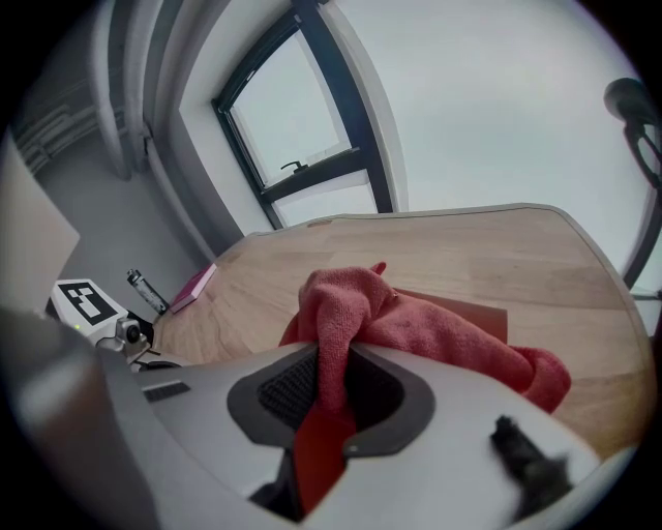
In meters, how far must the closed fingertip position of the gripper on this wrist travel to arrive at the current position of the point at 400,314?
0.059

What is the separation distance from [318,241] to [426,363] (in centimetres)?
37.2

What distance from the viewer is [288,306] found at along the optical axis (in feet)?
0.793

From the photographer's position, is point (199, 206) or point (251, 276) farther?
point (199, 206)

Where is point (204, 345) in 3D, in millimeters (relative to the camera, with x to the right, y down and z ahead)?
(-254, 162, 235)

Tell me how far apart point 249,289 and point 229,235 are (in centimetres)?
121.8

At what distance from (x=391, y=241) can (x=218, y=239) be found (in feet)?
5.786

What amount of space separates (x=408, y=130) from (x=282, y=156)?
2.543ft

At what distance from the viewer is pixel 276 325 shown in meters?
0.217

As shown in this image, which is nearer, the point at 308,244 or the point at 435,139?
the point at 308,244

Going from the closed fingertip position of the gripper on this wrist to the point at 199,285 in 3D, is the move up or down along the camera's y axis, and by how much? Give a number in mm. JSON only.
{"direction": "down", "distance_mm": 31}

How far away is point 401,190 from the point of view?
2.286 feet

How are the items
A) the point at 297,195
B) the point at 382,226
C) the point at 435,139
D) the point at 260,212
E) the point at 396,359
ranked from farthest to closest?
the point at 260,212 > the point at 297,195 > the point at 435,139 > the point at 382,226 > the point at 396,359

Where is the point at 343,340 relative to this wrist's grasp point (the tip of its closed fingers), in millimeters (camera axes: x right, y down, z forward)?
(14, -3, -12)

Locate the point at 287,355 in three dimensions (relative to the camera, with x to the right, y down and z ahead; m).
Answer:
(-0.026, 0.053, 0.081)

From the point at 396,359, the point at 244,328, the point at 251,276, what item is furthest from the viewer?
the point at 251,276

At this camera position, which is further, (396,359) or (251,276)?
(251,276)

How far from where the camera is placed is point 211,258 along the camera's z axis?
137.8 cm

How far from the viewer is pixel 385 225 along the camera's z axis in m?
0.347

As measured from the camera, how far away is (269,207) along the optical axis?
1194mm

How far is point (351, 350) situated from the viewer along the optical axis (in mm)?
94

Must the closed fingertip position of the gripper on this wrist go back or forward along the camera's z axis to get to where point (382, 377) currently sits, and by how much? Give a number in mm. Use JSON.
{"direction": "back", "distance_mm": 39}

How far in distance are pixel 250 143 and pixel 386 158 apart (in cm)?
101.1

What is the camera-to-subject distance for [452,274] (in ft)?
0.566

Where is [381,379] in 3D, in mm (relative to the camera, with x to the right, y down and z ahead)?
(25, 60, 68)

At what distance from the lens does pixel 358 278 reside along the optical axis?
0.395 feet

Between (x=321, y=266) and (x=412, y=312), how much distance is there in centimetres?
21.6
